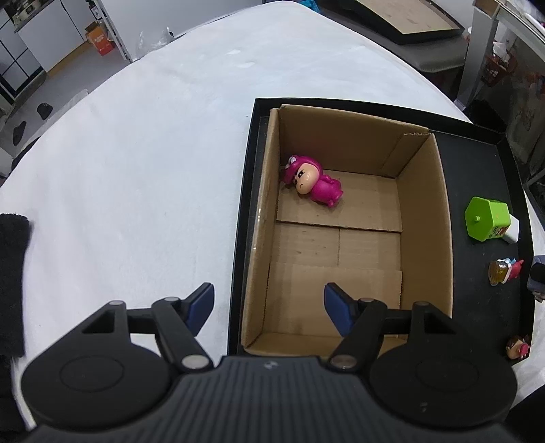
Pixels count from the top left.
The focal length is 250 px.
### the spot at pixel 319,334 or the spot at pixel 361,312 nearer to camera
The spot at pixel 361,312.

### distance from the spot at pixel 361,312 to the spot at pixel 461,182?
28.5 cm.

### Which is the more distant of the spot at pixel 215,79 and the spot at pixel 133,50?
The spot at pixel 133,50.

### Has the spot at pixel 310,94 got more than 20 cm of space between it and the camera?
Yep.

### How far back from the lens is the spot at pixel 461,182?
25.9 cm.

